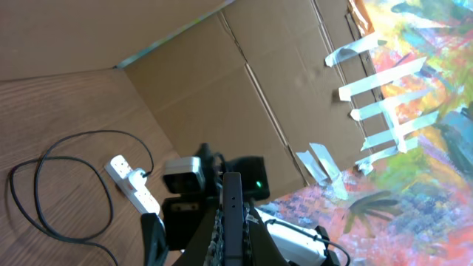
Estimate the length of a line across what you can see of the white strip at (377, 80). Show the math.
True span ≈ 32.3 cm
Edge pixels: (339, 96), (423, 62)
Apparent span = √((423 − 339)² + (96 − 62)²) = 91 px
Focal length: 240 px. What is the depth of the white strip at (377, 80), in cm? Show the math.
Distance = focal length × true span / apparent span = 240 × 32.3 / 91 = 85.2 cm
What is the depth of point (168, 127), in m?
1.014
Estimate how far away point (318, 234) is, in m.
0.482
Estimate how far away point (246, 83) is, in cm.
93.9
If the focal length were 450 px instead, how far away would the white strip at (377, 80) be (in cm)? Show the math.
Distance = focal length × true span / apparent span = 450 × 32.3 / 91 = 159.7 cm
